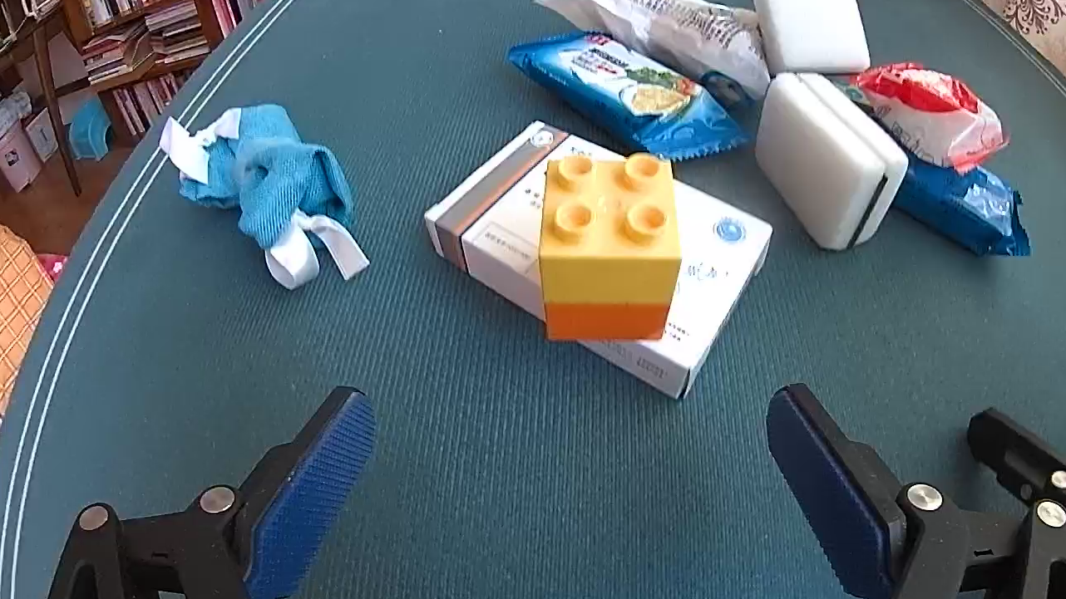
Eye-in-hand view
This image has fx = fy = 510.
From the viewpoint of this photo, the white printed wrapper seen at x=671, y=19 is 22.9 centimeters away.
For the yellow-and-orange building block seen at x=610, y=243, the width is 3.1 centimeters.
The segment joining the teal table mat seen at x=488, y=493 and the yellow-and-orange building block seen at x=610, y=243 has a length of 7.7 centimeters.
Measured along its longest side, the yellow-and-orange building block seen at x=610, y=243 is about 4.8 centimeters.
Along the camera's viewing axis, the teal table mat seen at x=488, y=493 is 12.8 centimeters out.
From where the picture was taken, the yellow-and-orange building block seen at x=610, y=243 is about 11.2 centimeters away.
